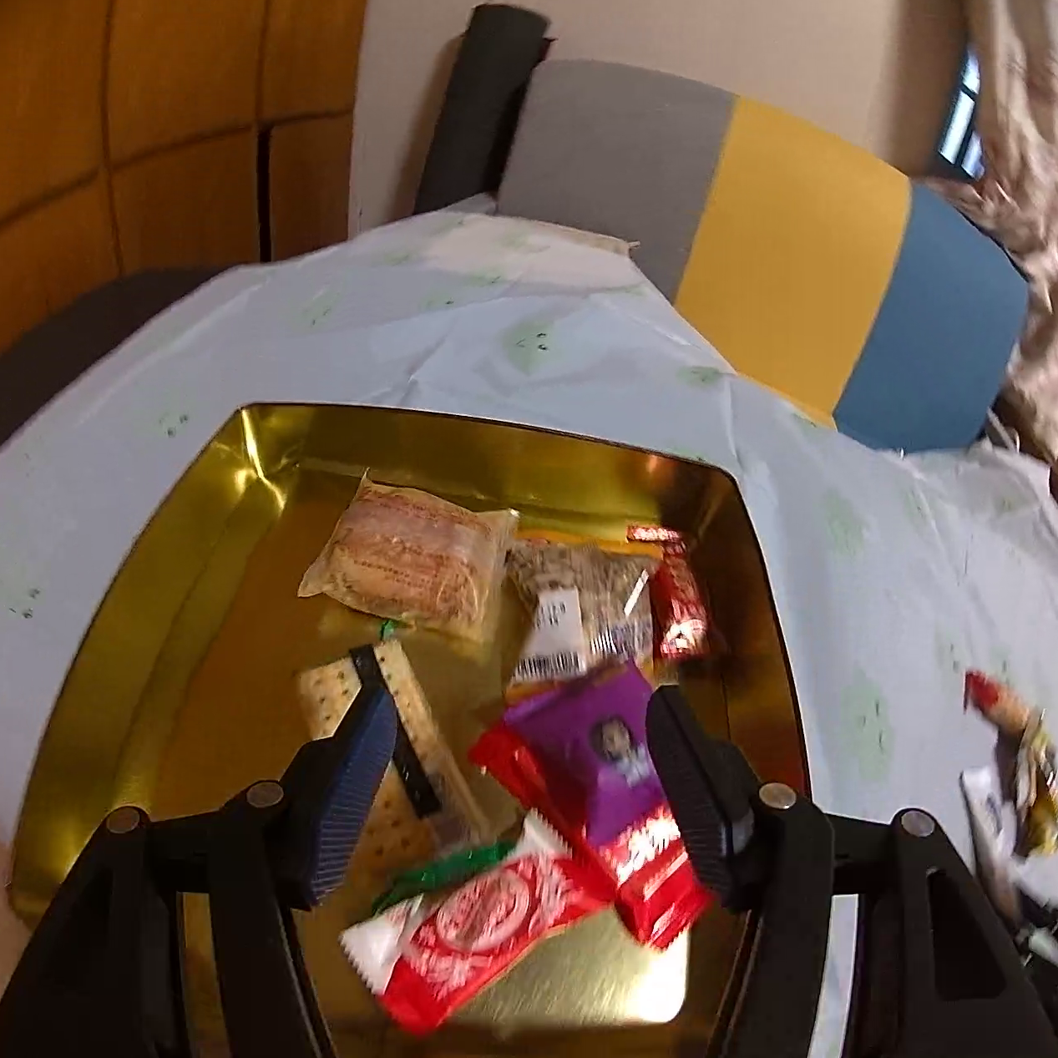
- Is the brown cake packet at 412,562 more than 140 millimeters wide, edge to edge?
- no
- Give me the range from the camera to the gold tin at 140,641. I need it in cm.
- 18.5 centimeters or so.
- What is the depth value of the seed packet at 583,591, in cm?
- Close to 21.3 centimeters.
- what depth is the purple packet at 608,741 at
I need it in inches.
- The camera is 6.4 inches from the purple packet at 608,741.
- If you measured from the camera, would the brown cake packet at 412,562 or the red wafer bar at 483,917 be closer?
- The red wafer bar, by the look of it.
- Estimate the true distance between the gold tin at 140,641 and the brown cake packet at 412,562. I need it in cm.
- It comes to 13.6 centimeters.
